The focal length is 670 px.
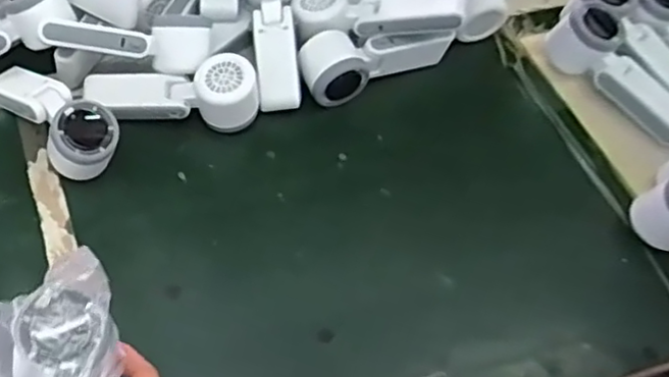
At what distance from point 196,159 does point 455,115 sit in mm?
270

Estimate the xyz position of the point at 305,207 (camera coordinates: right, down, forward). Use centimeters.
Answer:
(-2.9, 1.8, 62.2)

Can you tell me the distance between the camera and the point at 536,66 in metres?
0.803

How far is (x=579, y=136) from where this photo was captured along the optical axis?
753 mm

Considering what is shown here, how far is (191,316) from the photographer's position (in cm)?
53.3

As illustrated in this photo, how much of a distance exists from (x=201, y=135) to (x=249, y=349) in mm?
224

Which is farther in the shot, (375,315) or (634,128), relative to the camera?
(634,128)

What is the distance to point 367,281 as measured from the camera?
23.31 inches

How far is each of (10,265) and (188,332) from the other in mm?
159

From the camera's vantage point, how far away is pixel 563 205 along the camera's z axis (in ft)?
2.247

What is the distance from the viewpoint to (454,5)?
69.0 centimetres

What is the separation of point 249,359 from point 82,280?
0.184 meters

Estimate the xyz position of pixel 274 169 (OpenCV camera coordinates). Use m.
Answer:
(-0.058, -0.017, 0.642)

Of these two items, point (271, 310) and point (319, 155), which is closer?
point (271, 310)

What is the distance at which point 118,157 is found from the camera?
1.972 ft

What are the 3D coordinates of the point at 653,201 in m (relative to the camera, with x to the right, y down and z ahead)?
(0.271, 0.014, 0.673)

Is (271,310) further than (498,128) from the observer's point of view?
No

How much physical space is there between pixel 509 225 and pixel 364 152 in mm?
146

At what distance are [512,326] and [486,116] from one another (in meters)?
0.234

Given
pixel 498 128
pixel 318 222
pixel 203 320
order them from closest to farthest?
pixel 203 320 < pixel 318 222 < pixel 498 128

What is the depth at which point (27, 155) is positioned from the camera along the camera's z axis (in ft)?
1.903

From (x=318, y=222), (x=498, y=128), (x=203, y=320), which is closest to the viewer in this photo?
(x=203, y=320)

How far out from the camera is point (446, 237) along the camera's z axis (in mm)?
634
